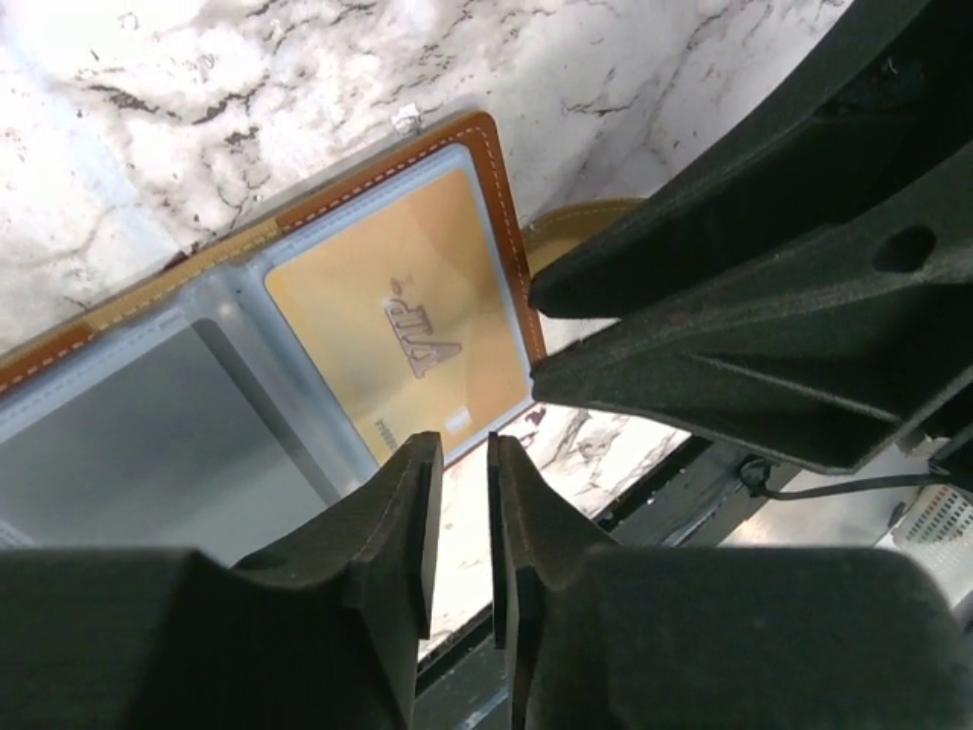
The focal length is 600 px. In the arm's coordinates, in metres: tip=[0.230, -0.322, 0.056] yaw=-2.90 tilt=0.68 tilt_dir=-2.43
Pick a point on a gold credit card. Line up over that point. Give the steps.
Gold credit card: at (403, 326)
Spot straight below the gripper: (408, 394)
Offset right in the image ≈ 0.000 m
Offset up in the image ≈ 0.023 m
Image right, in the arm's axes = (cos(yaw), sin(yaw)) = (cos(-2.90), sin(-2.90)) = (-0.971, -0.239)
Image up, in the arm's axes = (-sin(yaw), cos(yaw)) = (0.239, -0.971)
Move = offset right · image right + offset up · image up = 0.000 · (-0.971, -0.239) + 0.023 · (0.239, -0.971) = (0.005, -0.022) m
Goal = tip + move = (0.230, -0.322) + (0.005, -0.022) = (0.235, -0.344) m
Distance to move = √(0.005² + (-0.022)²) = 0.023 m
Lined up before moving (within 0.02 m)? 0.023 ≥ 0.02, so no
